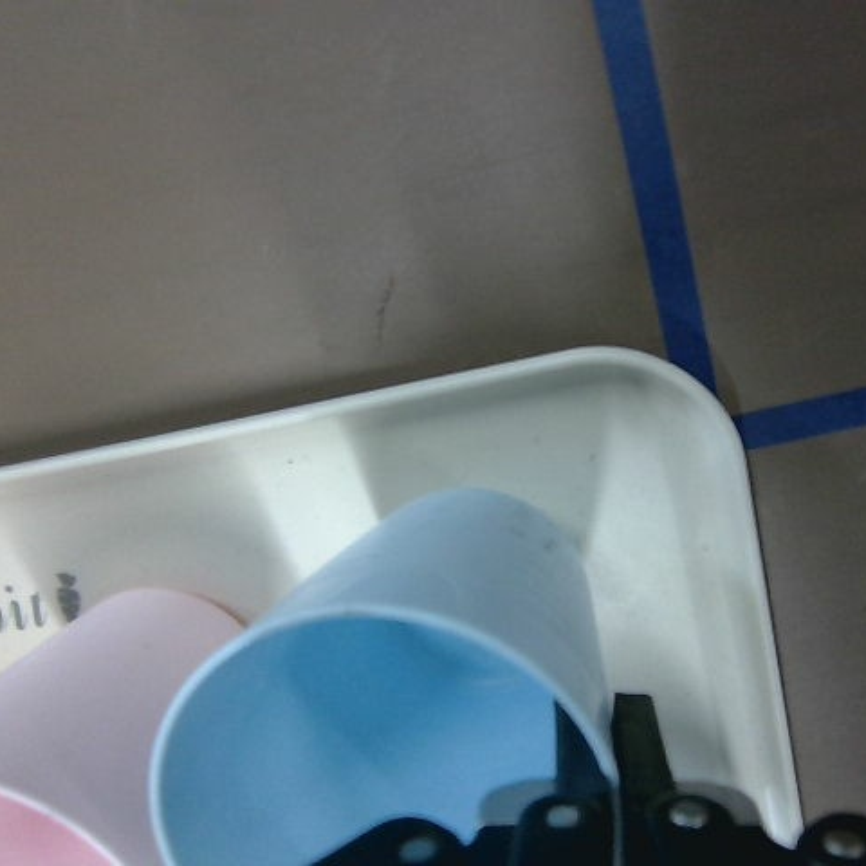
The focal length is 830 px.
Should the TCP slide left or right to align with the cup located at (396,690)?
Left.
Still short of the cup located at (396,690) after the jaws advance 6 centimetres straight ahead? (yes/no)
No.
